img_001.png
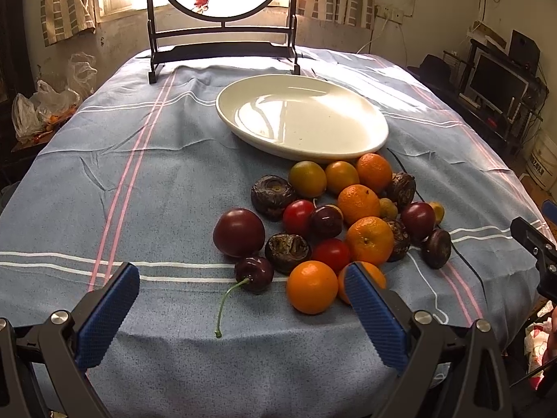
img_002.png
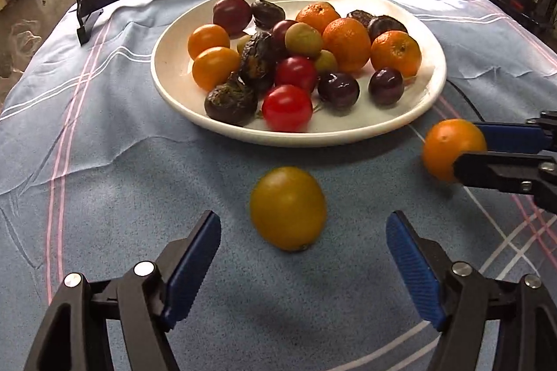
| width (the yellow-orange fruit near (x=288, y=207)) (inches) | 1.5 |
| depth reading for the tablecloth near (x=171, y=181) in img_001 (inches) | 10.7 |
